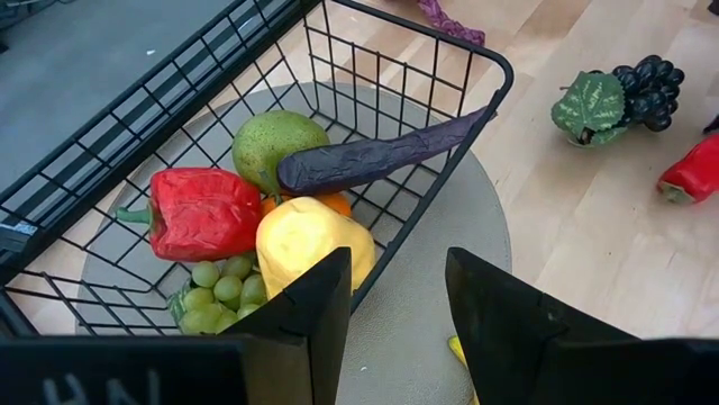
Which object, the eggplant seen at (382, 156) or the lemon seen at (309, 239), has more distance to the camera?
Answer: the eggplant
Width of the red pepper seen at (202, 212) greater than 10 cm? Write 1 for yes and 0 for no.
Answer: 0
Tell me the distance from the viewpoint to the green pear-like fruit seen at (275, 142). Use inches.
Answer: 11.4 in
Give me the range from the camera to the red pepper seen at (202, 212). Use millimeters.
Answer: 253 mm
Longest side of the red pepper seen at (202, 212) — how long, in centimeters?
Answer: 10.3 cm
